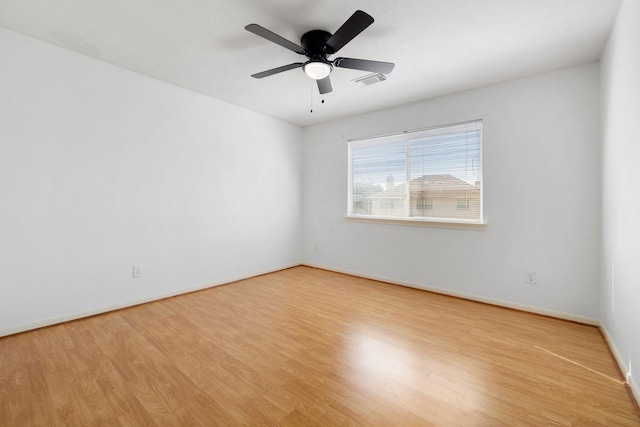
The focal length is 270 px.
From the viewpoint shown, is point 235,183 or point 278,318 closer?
point 278,318

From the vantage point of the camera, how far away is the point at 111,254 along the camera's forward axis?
2.81 metres

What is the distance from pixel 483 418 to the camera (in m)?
1.42

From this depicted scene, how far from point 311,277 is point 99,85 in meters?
3.45

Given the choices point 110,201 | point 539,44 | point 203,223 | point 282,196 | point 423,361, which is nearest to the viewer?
point 423,361

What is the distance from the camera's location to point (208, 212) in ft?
12.0

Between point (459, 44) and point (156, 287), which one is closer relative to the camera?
point (459, 44)

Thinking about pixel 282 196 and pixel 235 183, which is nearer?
pixel 235 183

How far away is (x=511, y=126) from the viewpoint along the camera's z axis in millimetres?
2955

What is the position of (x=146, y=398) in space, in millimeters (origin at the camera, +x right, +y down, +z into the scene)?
(-1014, 1082, 1563)

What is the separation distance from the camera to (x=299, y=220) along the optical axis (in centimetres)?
502

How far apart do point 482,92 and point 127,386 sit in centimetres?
425

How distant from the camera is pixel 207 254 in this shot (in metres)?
3.64

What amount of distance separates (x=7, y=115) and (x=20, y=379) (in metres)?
2.08

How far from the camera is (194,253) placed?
11.5 ft

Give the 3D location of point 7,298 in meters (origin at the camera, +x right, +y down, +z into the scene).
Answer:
(-2.63, 0.72, 2.25)

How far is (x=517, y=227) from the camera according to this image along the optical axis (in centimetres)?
293

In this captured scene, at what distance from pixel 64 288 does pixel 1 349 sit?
58cm

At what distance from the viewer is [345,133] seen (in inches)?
174

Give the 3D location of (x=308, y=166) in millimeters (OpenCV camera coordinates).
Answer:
(-213, -870, 4949)

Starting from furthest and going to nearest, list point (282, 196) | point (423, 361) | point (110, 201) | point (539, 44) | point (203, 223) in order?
point (282, 196) > point (203, 223) > point (110, 201) > point (539, 44) > point (423, 361)

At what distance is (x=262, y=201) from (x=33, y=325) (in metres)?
2.81

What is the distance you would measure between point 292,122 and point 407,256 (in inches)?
118
